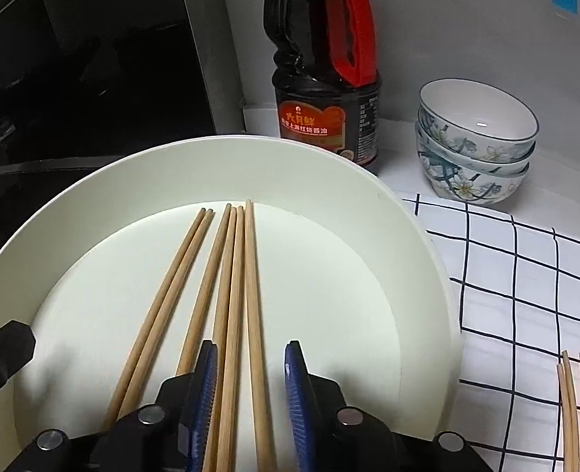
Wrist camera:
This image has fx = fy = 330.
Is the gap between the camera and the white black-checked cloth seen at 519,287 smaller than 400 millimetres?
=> Yes.
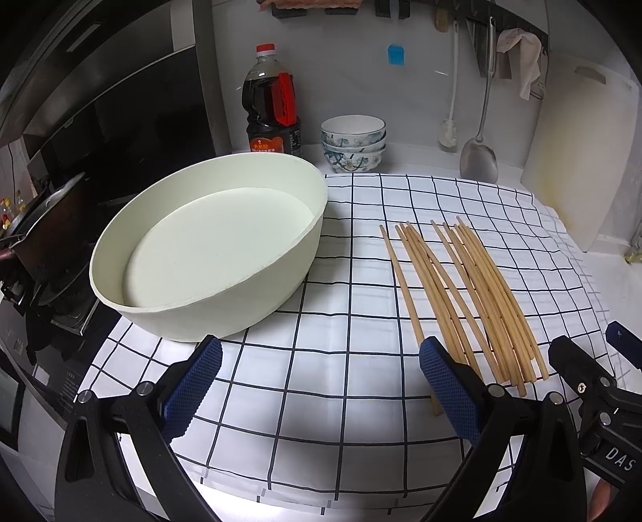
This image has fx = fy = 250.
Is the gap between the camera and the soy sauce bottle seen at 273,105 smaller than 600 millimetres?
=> Yes.
